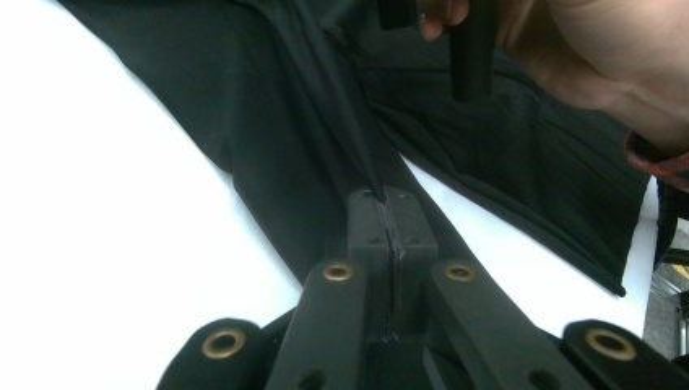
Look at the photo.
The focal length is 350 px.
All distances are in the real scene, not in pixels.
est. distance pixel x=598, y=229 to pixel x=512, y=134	3.4 in
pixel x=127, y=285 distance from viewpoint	5.6 in
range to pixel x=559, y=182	9.6 in
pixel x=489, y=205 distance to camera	8.6 in
